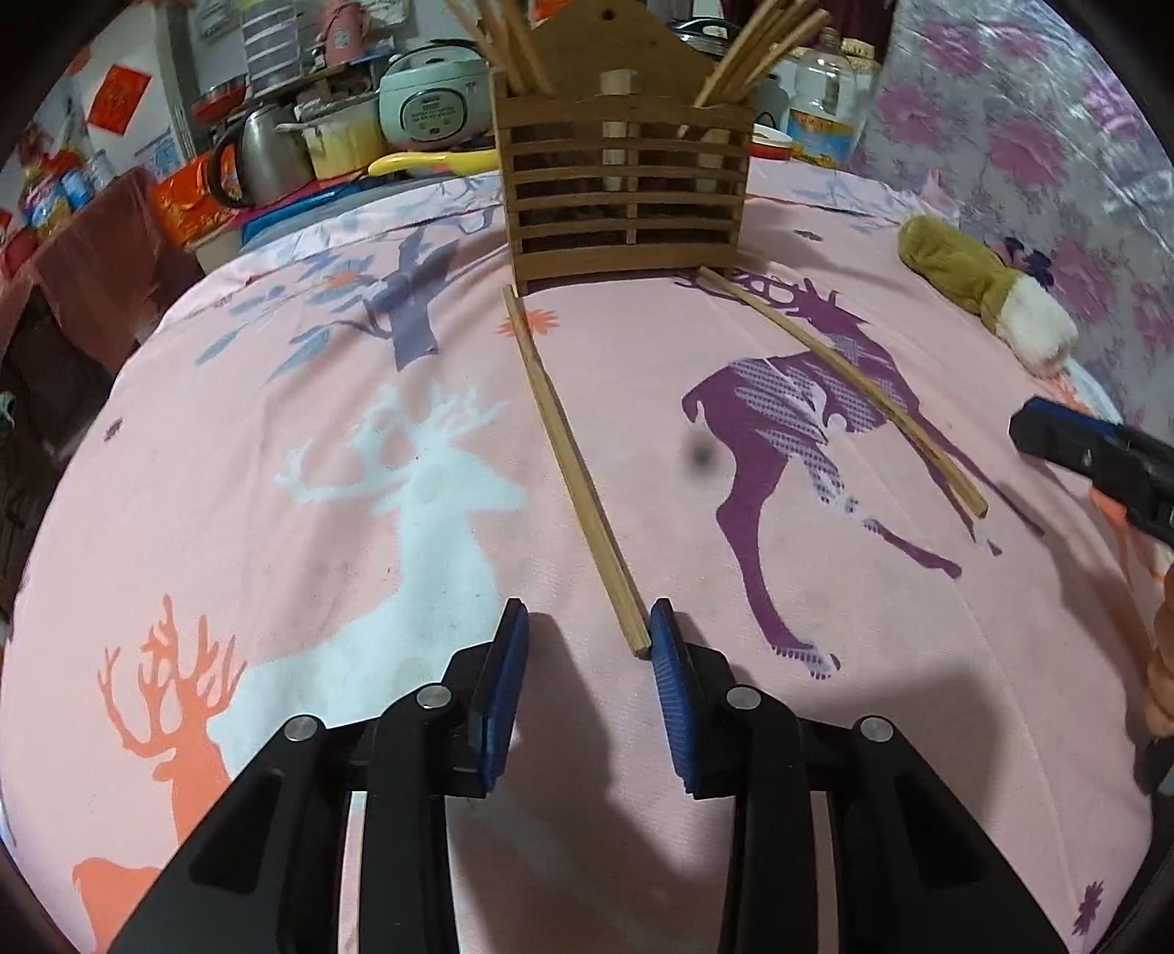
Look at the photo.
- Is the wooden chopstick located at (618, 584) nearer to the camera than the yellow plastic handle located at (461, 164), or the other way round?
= wooden chopstick
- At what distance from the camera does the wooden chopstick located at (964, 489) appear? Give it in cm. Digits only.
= 15.5
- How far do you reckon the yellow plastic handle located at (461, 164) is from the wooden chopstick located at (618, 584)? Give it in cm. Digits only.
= 58.1
